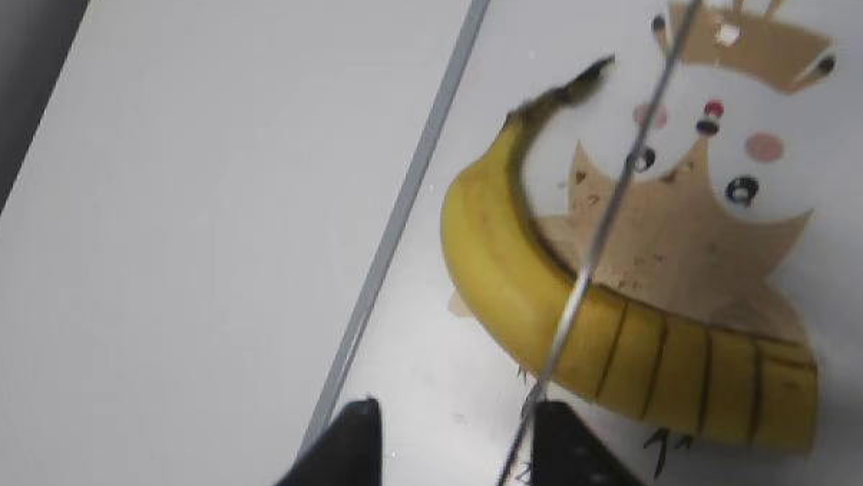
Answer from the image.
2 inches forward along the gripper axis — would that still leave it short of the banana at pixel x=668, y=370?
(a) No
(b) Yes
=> (b)
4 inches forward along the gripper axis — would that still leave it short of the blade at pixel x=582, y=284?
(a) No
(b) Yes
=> (b)
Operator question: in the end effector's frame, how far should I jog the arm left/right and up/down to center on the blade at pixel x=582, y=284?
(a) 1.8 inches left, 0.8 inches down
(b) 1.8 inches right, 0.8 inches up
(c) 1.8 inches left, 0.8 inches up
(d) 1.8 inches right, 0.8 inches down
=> (d)
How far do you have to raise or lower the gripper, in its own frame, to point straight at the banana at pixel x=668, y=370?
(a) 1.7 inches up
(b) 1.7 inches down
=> (b)
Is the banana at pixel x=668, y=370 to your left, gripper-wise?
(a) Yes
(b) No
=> (b)
